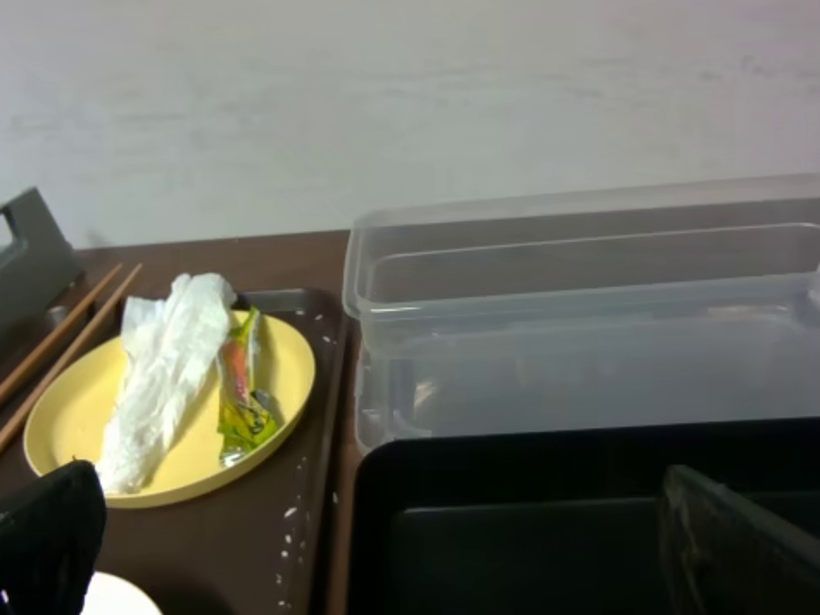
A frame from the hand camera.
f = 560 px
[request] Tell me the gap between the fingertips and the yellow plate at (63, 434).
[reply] 33.2 cm
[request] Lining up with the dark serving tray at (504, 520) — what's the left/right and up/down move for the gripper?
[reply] right: 6.6 cm; down: 14.1 cm
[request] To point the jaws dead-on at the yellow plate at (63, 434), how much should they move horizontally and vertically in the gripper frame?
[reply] left: 20.0 cm; down: 15.1 cm
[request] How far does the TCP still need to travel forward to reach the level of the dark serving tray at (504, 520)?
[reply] 13.9 cm
